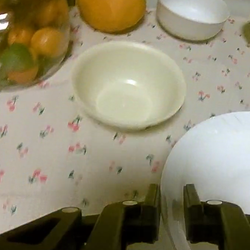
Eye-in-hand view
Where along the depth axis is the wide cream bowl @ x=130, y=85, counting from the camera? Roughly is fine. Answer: Close to 31 cm.
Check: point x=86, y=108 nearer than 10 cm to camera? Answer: no
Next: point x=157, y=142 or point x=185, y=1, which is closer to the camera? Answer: Closer: point x=157, y=142
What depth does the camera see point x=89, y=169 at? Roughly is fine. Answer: That's 25 cm.
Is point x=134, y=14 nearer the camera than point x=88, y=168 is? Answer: no
